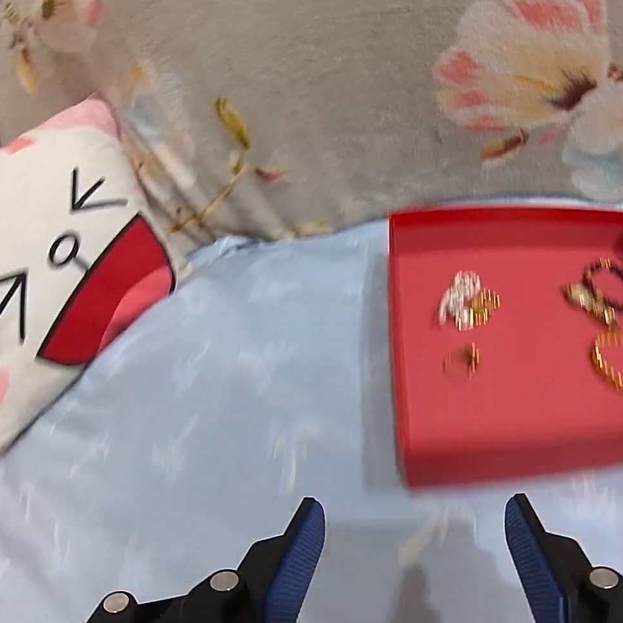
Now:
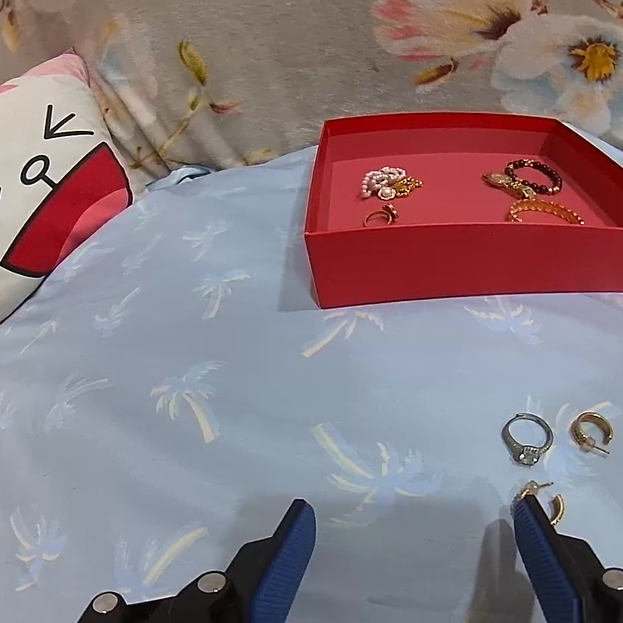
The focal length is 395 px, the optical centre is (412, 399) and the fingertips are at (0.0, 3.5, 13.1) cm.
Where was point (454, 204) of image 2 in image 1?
[535, 334]
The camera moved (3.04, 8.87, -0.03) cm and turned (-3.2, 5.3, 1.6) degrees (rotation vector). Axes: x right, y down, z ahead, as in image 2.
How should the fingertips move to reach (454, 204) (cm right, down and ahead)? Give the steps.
Same point in image 1: (535, 334)
Lens distortion: too large to triangulate
Depth by eye ≈ 28.5 cm
Right of the camera ≈ 3.3 cm
Down from the camera ≈ -15.4 cm
Offset = (right, down, depth) − fingertips = (3.3, -15.4, 28.5) − (0.0, 3.5, 13.1) = (3.3, -18.9, 15.4) cm
If I closed now, would that point be between the fingertips? no
